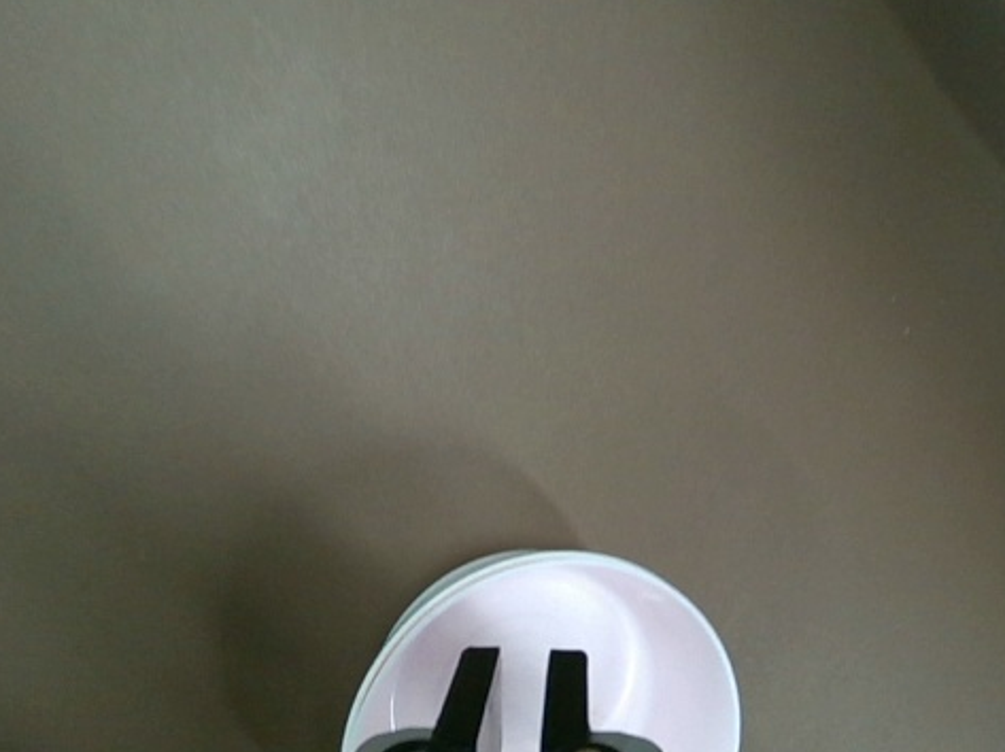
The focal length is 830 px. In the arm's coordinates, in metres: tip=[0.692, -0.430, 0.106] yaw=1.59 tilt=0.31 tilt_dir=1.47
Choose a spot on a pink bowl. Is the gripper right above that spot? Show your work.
Pink bowl: at (632, 638)
Where the gripper would land: (440, 538)
Gap right in the image ~ 0.058 m
Gap up in the image ~ -0.034 m
Image right, in the arm's axes = (cos(yaw), sin(yaw)) = (cos(1.59), sin(1.59)) = (-0.019, 1.000)
Image up, in the arm's axes = (-sin(yaw), cos(yaw)) = (-1.000, -0.019)
Move = gap right * image right + gap up * image up = 0.058 * (-0.019, 1.000) + (-0.034) * (-1.000, -0.019) = (0.033, 0.059) m
Target = tip + move = (0.692, -0.430) + (0.033, 0.059) = (0.725, -0.371) m
Distance to move = sqrt(0.033**2 + 0.059**2) = 0.068 m
Lined up (within 0.02 m)? 0.068 >= 0.02, so no
